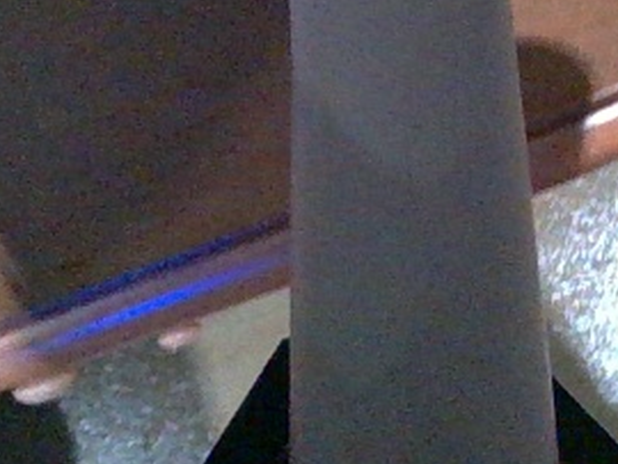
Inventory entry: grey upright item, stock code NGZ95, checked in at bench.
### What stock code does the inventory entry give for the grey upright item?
The stock code given is NGZ95.

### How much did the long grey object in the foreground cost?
The photo gives no way to tell what the grey object cost.

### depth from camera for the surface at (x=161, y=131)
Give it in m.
0.177 metres.

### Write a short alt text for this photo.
A close-up of a plain grey upright object in front of a brown surface with a shiny edge, above a speckled floor.

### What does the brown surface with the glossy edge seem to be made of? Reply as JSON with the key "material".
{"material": "wood"}

